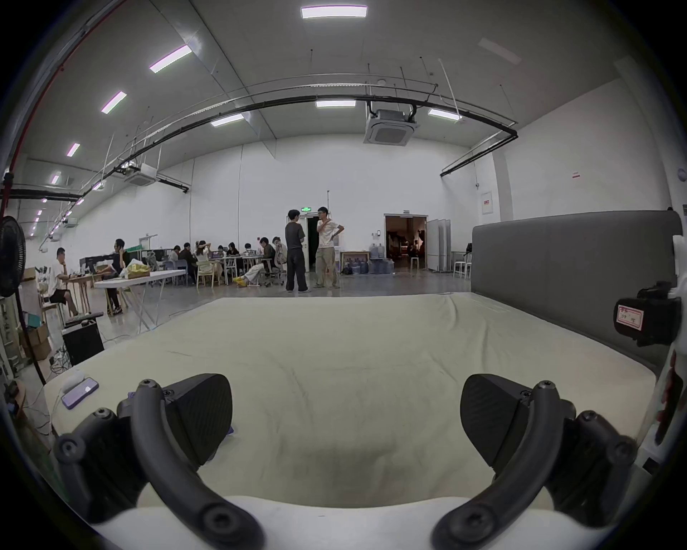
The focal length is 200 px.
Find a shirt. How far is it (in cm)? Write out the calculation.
Pixel: (294, 232)
Edge pixels: (293, 222), (296, 248)
Span in pixels = √((296 − 293)² + (248 − 222)²) = 26 px
Physical span ≈ 52.1 cm
Distance from the camera = focal length × physical span ÷ span in pixels = 200 × 52.1 ÷ 26 = 400.8 cm
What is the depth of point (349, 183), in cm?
685.5
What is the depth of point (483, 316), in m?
0.851
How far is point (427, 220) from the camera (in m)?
7.056
